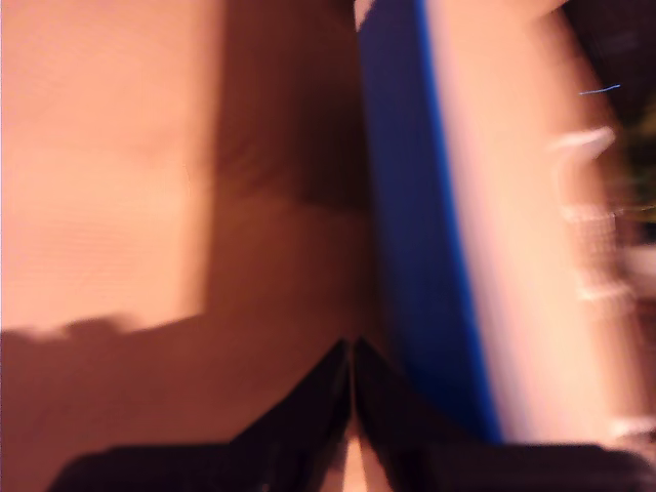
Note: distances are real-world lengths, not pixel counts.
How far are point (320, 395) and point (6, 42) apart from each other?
0.21 m

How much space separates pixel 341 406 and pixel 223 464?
0.177 ft

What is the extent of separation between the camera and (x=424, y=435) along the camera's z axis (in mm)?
81

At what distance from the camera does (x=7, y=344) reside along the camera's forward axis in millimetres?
168

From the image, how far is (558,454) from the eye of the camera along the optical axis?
2.18 inches

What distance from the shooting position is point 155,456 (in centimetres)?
5.7

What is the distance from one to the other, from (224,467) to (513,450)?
35 mm

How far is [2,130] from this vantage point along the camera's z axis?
18.9 centimetres

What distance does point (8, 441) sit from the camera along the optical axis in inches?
6.24

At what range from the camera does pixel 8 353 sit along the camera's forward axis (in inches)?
6.59

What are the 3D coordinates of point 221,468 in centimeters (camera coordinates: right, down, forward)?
(-1.4, 2.5, 5.5)

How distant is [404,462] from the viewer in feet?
0.23

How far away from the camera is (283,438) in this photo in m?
0.08

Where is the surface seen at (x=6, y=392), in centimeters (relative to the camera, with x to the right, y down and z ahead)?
(-11.7, 4.8, 16.3)

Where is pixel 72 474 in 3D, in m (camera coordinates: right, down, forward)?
(-0.032, 0.026, 0.055)
